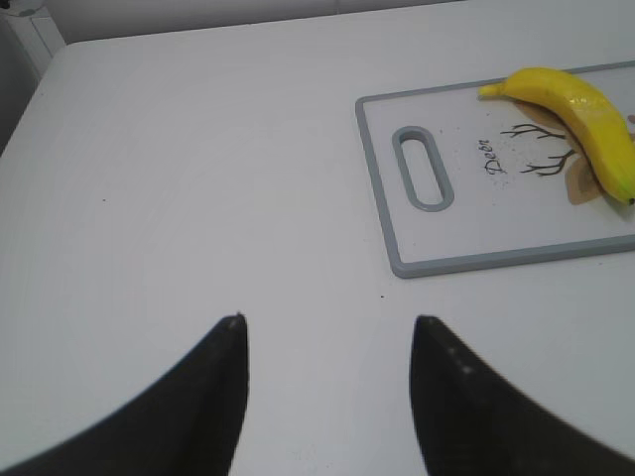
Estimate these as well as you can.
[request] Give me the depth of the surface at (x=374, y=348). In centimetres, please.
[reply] 35.5 cm or so.
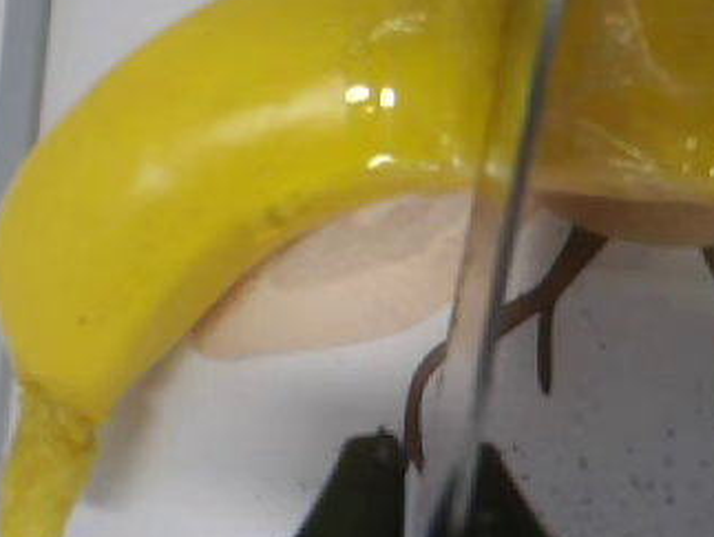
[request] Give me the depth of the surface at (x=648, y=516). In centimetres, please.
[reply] 15.0 cm or so.
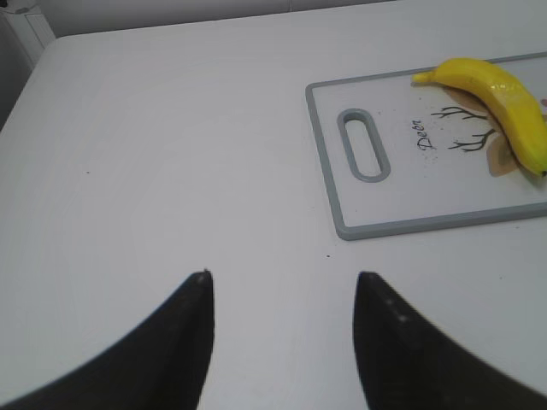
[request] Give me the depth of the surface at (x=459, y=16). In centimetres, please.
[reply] 59.6 cm or so.
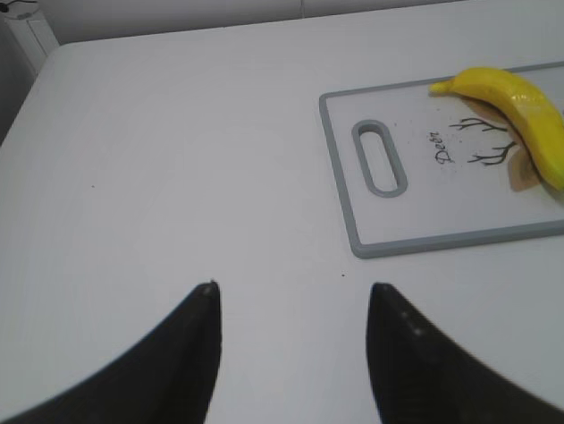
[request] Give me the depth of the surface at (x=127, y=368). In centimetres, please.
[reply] 7.8 cm or so.
